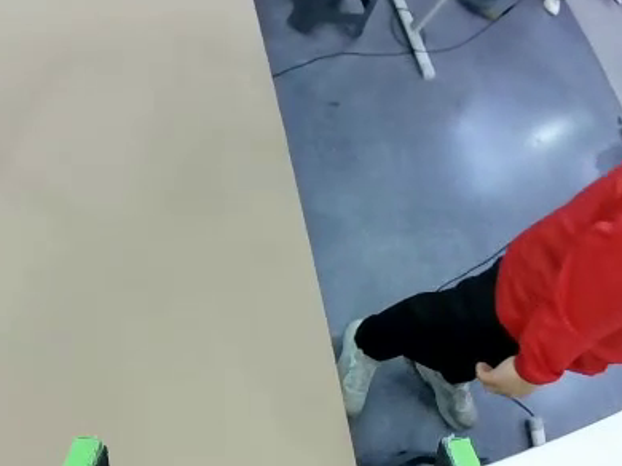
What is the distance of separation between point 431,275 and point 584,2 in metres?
2.763

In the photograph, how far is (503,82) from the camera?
2.699m

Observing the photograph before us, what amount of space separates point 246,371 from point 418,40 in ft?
6.869

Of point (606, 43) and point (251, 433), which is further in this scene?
point (606, 43)

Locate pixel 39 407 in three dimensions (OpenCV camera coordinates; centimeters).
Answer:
(-31.1, 19.6, 58.8)

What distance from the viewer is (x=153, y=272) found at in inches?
27.97

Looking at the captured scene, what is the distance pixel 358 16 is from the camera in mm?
2277

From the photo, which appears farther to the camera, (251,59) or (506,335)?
(506,335)

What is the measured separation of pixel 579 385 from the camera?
2170mm

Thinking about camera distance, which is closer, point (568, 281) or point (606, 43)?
point (568, 281)

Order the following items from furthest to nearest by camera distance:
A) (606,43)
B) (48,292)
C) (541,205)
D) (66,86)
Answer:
(606,43) → (541,205) → (66,86) → (48,292)

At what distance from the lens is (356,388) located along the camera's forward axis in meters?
1.681

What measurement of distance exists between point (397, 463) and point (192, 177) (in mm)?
1291

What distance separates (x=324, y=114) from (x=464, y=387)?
1.095m

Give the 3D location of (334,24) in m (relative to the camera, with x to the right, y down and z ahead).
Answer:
(0.110, -0.887, 2.356)

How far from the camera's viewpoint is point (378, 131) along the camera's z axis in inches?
87.22

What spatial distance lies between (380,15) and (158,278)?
2.147 m

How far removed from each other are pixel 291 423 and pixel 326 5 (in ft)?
6.085

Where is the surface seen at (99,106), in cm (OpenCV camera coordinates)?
(-29.4, -18.6, 77.0)

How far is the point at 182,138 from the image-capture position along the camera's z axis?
80.3 centimetres

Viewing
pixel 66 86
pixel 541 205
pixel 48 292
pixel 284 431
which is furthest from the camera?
pixel 541 205

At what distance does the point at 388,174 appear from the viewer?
2.147m

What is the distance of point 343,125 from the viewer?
2150mm
